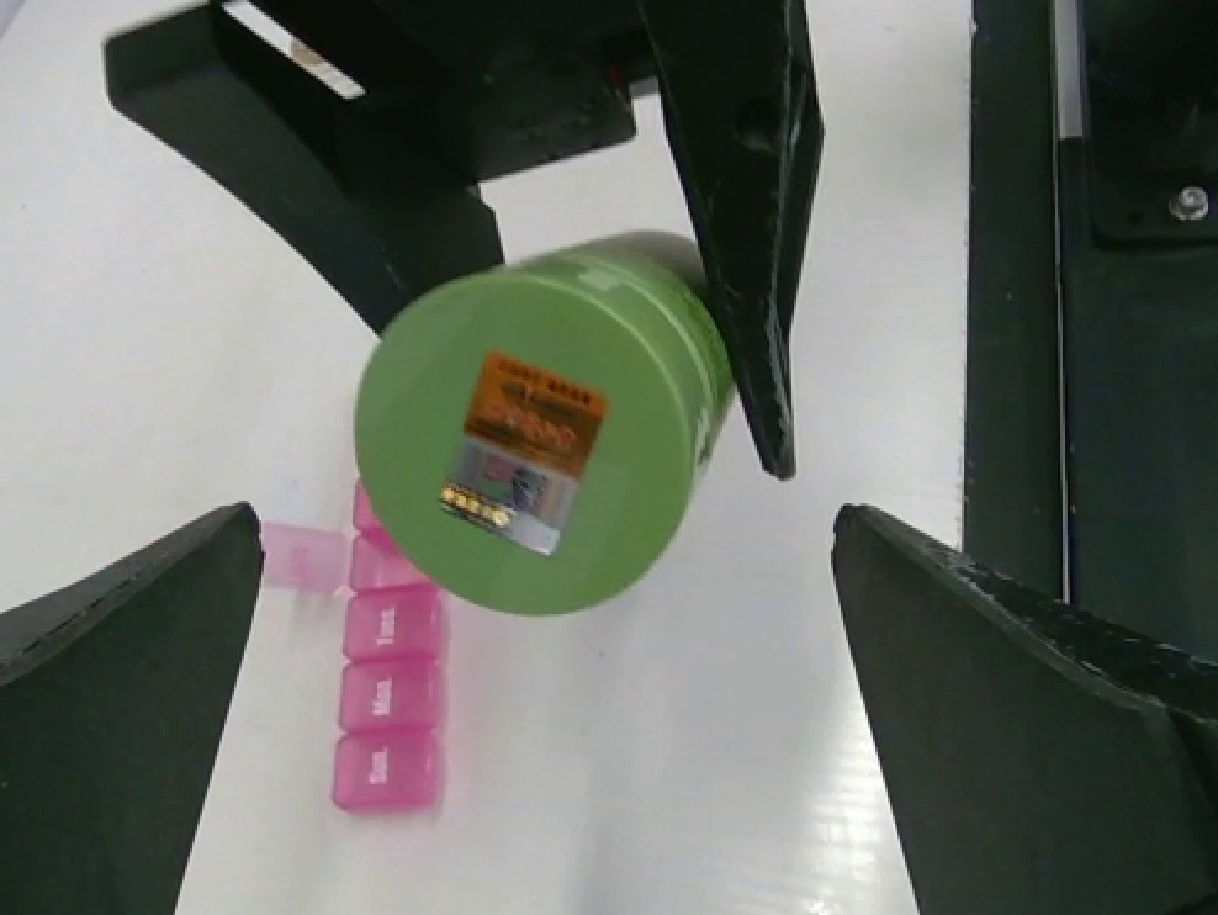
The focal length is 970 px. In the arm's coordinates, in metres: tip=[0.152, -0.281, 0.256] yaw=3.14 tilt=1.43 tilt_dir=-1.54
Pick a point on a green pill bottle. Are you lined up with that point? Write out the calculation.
Green pill bottle: pixel (546, 400)
Spot straight below the gripper: (544, 528)
Gap right in the picture ≈ 0.007 m
Gap up in the picture ≈ 0.008 m
Picture right, in the arm's axes = (cos(yaw), sin(yaw)) = (cos(3.14), sin(3.14)) = (-1.000, 0.002)
Picture up, in the arm's axes = (-sin(yaw), cos(yaw)) = (-0.002, -1.000)
Move = gap right * picture right + gap up * picture up = 0.007 * (-1.000, 0.002) + 0.008 * (-0.002, -1.000) = (-0.007, -0.008) m
Goal = tip + move = (0.152, -0.281) + (-0.007, -0.008) = (0.145, -0.289) m
Distance to move = sqrt((-0.007)^2 + (-0.008)^2) = 0.011 m
Lined up (within 0.02 m)? 0.011 < 0.02, so yes
